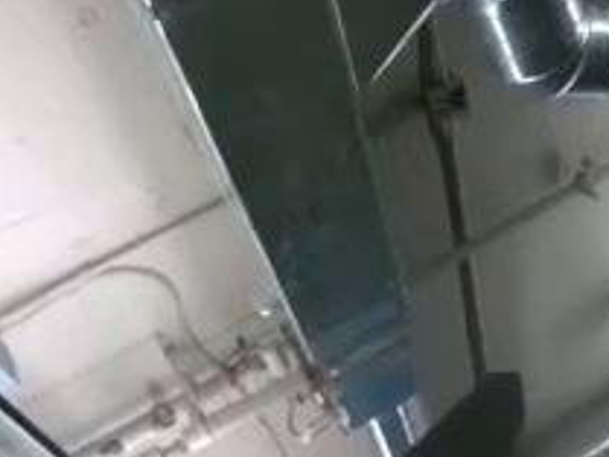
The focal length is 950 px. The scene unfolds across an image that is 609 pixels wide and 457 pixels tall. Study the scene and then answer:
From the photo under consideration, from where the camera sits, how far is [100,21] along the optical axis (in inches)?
67.64

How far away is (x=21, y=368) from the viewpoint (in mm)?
2175

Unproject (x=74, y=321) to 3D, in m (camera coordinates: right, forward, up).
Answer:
(-0.472, 2.144, -0.200)

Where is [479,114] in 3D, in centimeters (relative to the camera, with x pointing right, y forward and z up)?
(42.8, 226.1, 27.6)

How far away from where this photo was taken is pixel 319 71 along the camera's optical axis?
64.96 inches

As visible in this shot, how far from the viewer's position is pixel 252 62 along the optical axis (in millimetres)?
1602

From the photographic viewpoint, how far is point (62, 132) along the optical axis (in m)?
1.837

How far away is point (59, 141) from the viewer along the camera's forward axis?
1.849 meters

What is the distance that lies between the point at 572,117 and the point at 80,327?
1.282 meters

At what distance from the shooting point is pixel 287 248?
6.260 feet

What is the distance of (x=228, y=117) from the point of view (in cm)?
165.9

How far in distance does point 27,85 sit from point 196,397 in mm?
958

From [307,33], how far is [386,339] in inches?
34.05

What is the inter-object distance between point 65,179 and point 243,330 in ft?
2.095

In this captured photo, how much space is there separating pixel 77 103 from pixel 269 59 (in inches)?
15.90

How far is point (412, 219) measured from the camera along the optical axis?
243.6cm

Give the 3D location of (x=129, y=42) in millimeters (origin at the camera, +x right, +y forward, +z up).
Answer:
(-293, 1760, 327)
